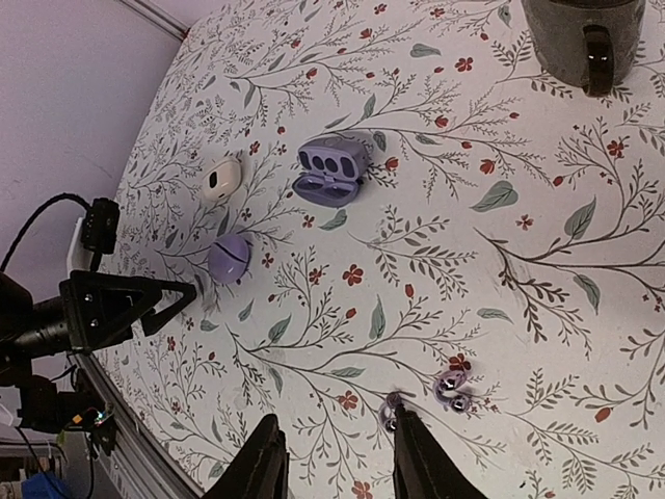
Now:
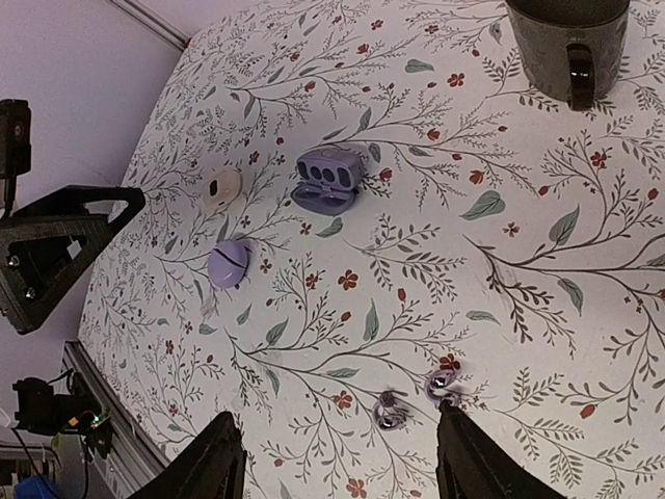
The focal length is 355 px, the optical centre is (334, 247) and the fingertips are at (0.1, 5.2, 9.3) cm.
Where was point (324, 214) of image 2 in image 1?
[327, 206]
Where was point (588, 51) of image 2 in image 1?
[606, 33]
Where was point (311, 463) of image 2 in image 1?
[315, 464]
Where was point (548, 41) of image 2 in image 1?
[563, 22]
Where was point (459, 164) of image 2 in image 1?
[469, 153]
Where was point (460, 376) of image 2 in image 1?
[471, 377]
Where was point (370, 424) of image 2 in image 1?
[376, 426]
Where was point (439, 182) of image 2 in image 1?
[447, 172]
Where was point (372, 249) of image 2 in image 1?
[378, 243]
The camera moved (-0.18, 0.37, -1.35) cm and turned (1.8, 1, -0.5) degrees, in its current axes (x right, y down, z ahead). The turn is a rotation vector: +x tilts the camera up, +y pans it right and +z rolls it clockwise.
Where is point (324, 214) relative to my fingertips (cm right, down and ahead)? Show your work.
In image 1: (327, 206)
Lens distortion: small
With the camera's turn undone = (327, 206) rotated by (-1.8, -1, 0.5) degrees = (321, 217)
Shift in x = 321 - 324 = -3 px, too small to triangulate
Estimated depth ≈ 30.5 cm
Right of the camera = (x - centre x) × depth / focal length = (324 - 334) × 30.5 / 355 = -0.9 cm
Down from the camera = (y - centre y) × depth / focal length = (214 - 247) × 30.5 / 355 = -2.8 cm
Offset = (right, down, depth) - fingertips = (-0.9, -2.8, 30.5) - (0.1, 5.2, 9.3) = (-1.0, -8.0, 21.2) cm
Between the fingers? no
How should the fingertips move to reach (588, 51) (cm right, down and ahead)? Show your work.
In image 1: (606, 33)
Lens distortion: too large to triangulate
Estimated depth ≈ 14.7 cm
Right of the camera ≈ 14.8 cm
Down from the camera ≈ -11.4 cm
Offset = (right, down, depth) - fingertips = (14.8, -11.4, 14.7) - (0.1, 5.2, 9.3) = (14.7, -16.6, 5.4) cm
Between the fingers? no
